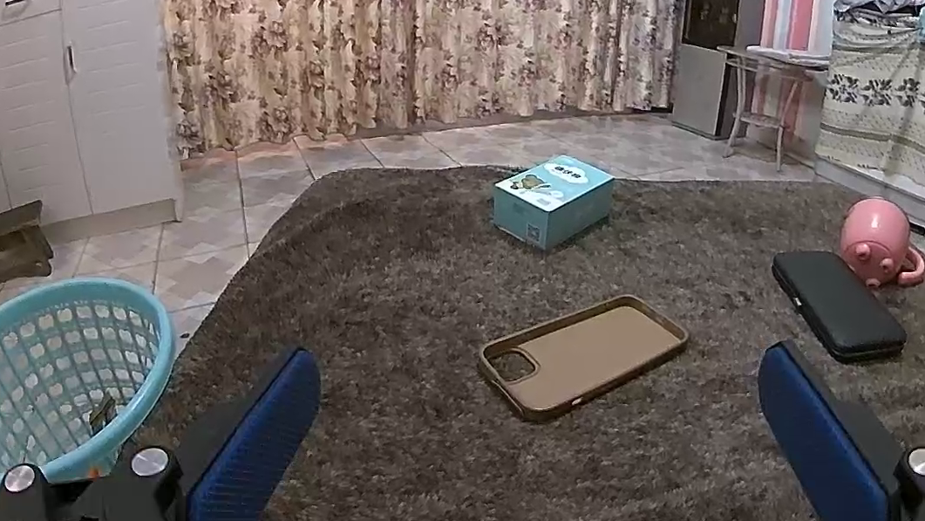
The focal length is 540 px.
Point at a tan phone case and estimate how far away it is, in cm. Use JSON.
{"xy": [581, 354], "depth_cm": 37.6}
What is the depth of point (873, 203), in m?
0.488
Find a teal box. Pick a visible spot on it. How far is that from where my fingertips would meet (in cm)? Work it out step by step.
Where the fingertips would meet: pixel (533, 341), depth: about 13.1 cm
Teal box: pixel (543, 205), depth: about 50.2 cm
Ahead = object depth - fingertip depth = 50.2 - 13.1 = 37.1 cm
Right of the fingertips: about 0.9 cm
Down from the fingertips: about -3.0 cm
Straight-line distance = sqrt(ahead^2 + right^2 + down^2) = sqrt(37.1^2 + 0.9^2 + (-3.0)^2) = 37.2 cm
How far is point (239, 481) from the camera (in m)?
0.069
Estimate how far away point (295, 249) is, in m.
0.474
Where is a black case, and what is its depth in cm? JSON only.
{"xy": [829, 296], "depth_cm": 42.9}
